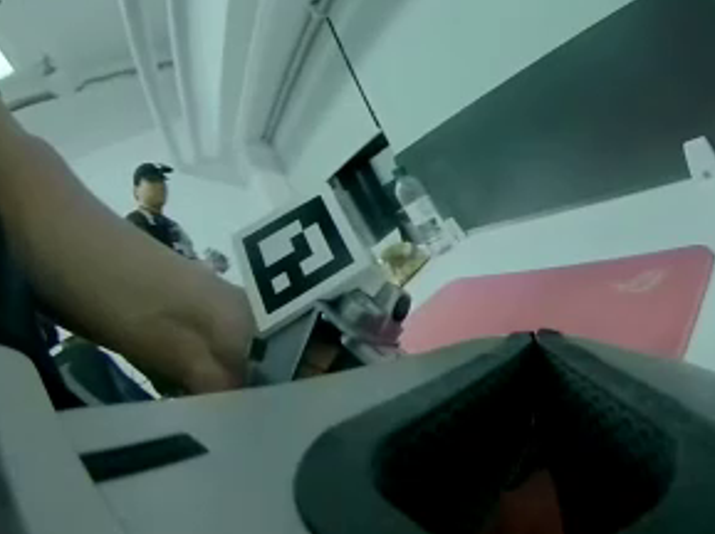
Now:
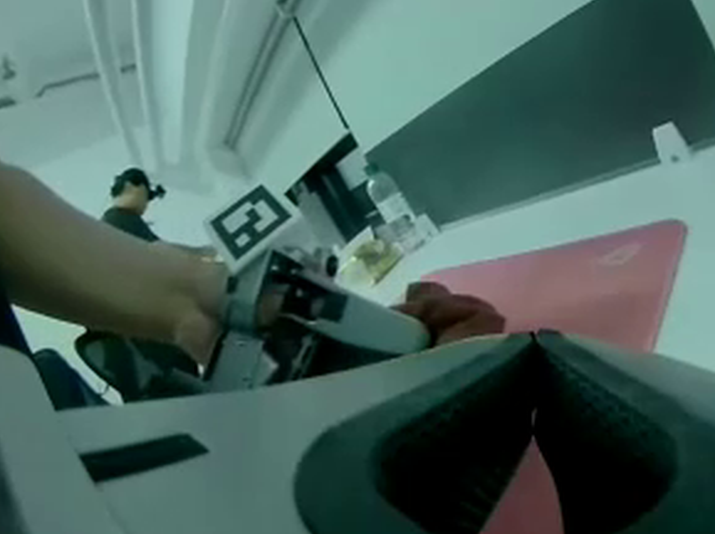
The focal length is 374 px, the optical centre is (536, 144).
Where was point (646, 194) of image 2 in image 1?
[674, 213]
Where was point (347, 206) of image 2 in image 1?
[379, 202]
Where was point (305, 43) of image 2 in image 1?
[338, 43]
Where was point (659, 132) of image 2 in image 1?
[690, 146]
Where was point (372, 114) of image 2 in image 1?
[402, 118]
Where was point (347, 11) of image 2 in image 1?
[379, 12]
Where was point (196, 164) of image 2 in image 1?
[233, 158]
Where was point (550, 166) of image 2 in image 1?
[577, 177]
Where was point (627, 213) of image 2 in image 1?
[654, 232]
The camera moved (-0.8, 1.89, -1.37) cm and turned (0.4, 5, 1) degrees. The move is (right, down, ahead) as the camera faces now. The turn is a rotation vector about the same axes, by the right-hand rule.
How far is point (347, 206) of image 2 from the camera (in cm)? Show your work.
Same point in image 1: (379, 202)
Lens distortion: too large to triangulate
Depth by eye: about 206.4 cm
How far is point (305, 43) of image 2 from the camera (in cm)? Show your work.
Same point in image 1: (338, 43)
Lens distortion: too large to triangulate
Depth by eye: about 138.8 cm
